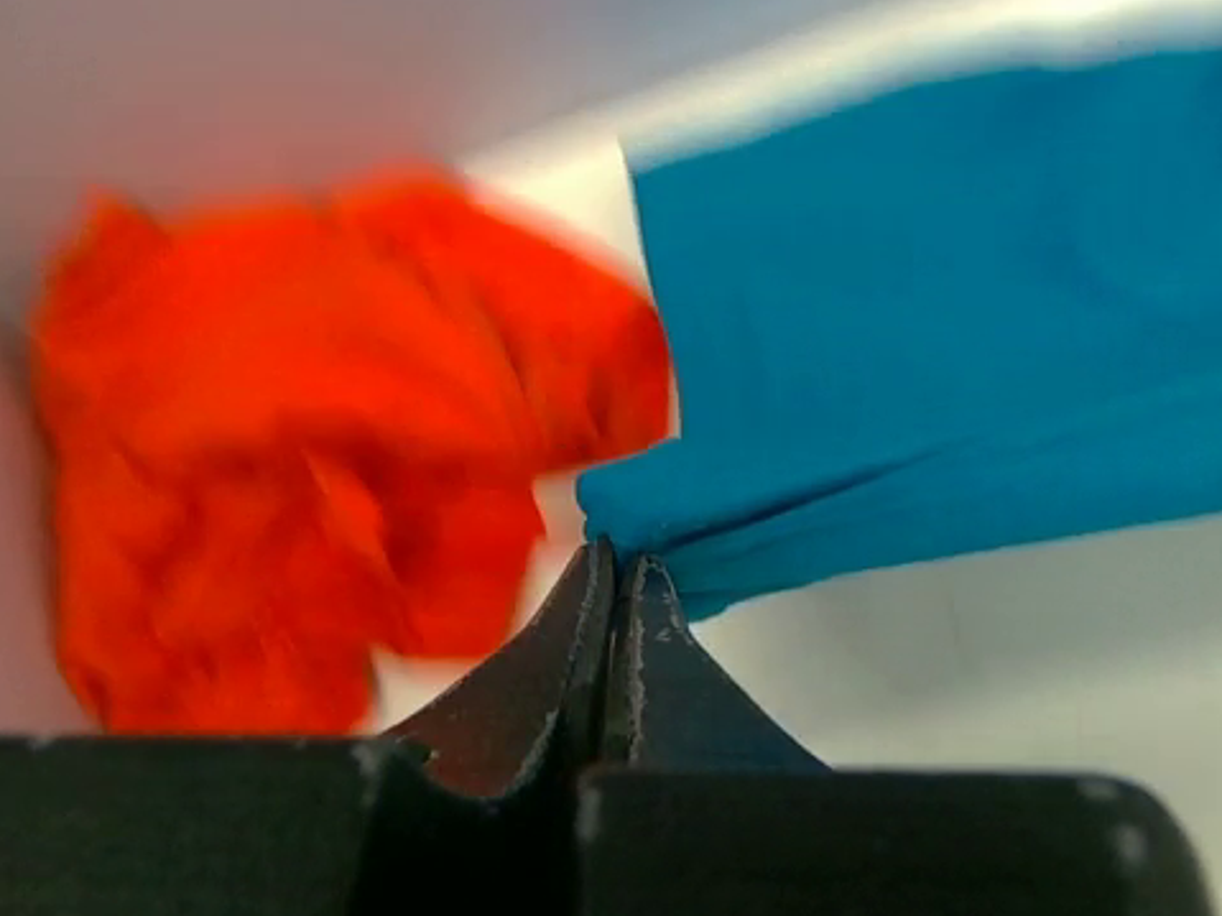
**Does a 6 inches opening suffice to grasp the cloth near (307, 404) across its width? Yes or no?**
No.

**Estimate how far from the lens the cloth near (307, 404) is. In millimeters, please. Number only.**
361

